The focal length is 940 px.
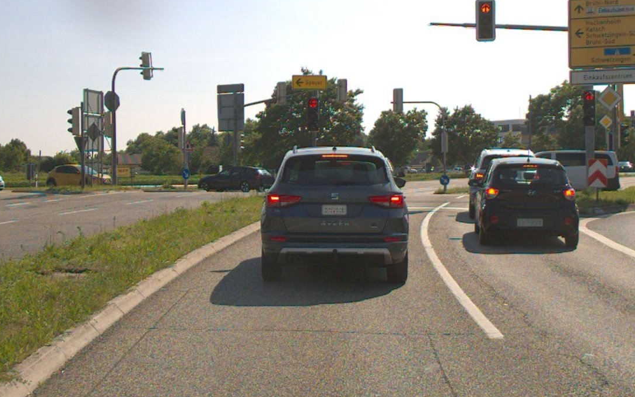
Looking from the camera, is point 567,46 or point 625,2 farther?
point 567,46

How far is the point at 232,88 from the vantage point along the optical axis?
59.3 meters

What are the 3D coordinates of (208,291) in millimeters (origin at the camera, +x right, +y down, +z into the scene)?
(-1228, 993, 10607)

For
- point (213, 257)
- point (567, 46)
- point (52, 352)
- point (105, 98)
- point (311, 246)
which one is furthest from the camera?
point (105, 98)

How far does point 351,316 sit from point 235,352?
1.95m

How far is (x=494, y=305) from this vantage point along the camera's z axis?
980 centimetres

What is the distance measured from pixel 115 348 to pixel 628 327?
15.2ft

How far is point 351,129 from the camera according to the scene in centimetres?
7465

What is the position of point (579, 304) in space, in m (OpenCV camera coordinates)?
(2.75, 1.06, 10.05)

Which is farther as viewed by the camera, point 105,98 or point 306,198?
point 105,98

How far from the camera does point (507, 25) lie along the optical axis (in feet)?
104

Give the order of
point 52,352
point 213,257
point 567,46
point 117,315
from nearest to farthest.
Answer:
point 52,352 < point 117,315 < point 213,257 < point 567,46

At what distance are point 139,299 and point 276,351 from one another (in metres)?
2.79

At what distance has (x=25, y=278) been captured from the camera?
9453 millimetres

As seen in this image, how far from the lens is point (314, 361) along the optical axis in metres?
7.15

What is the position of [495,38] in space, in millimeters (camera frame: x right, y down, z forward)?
(5947, -5115, 31603)

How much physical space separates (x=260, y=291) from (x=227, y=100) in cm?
4957

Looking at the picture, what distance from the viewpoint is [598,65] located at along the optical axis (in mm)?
30929

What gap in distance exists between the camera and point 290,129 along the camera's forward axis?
242 feet

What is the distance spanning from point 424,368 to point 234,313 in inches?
108

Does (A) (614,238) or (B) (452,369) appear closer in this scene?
(B) (452,369)

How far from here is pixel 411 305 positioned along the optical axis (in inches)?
388

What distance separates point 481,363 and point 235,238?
10.1 meters
